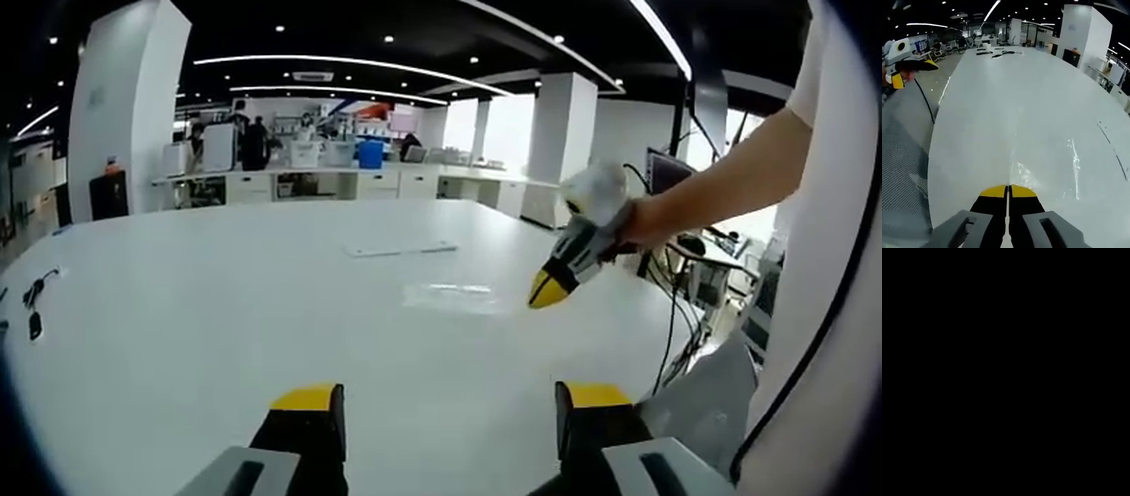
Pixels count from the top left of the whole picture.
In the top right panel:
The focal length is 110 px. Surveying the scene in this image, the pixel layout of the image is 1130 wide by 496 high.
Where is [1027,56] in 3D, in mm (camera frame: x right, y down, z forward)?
(212, -675, 910)

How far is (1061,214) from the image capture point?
0.461 feet

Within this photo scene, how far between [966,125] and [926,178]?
0.592 ft

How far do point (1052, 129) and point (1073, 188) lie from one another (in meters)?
0.169

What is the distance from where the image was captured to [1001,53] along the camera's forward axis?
3.022 feet

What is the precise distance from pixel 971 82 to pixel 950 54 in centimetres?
660.9

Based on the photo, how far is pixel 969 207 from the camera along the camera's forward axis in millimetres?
150

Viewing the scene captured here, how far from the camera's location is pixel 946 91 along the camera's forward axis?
40.7 cm

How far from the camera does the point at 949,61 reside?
396.0cm

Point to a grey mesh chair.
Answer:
[892, 170]

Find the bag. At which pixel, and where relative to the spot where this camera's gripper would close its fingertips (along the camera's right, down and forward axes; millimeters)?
(1048, 168), offset (80, 30, 90)

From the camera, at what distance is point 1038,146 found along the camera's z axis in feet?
0.815

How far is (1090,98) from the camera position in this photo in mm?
448

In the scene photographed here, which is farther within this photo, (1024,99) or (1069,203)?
(1024,99)

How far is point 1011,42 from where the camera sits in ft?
16.625

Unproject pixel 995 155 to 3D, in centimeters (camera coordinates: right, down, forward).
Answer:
(-2.3, 6.9, 23.0)

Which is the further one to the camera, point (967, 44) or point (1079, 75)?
point (967, 44)

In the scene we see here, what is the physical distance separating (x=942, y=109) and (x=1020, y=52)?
1.085 meters

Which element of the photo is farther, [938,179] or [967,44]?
[967,44]
